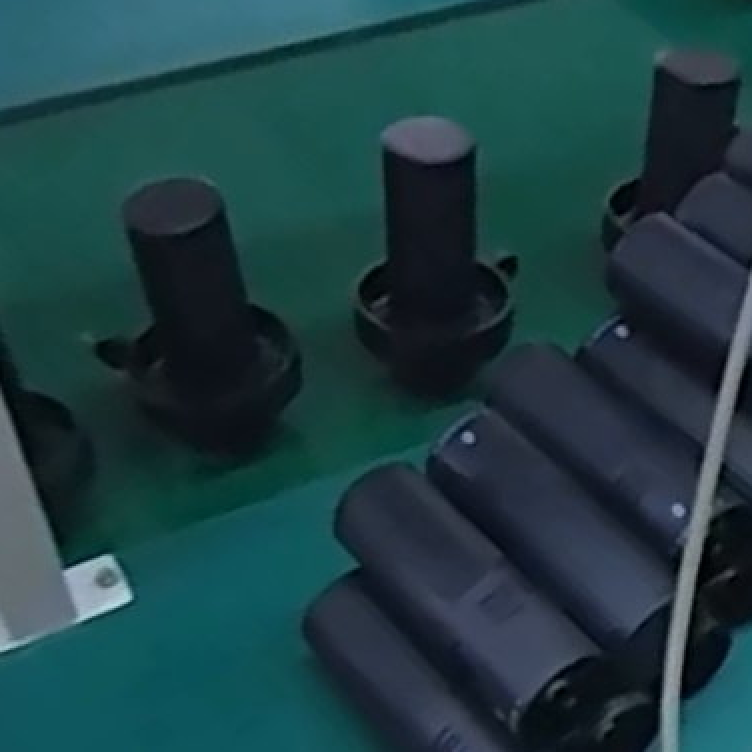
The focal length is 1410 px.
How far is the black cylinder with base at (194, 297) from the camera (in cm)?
80.3
